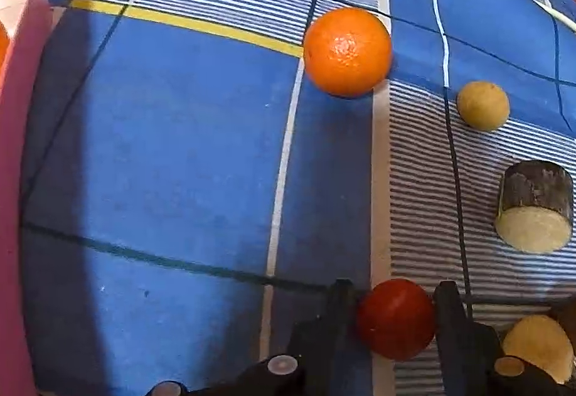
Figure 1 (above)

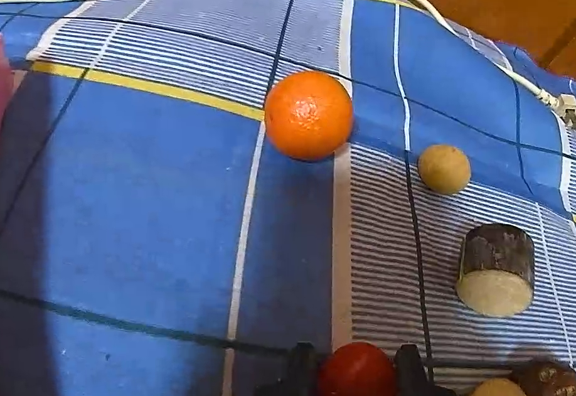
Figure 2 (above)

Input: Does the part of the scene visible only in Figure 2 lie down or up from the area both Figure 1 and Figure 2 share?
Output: Up.
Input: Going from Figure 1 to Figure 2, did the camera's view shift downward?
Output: No.
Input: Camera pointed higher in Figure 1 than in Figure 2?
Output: No.
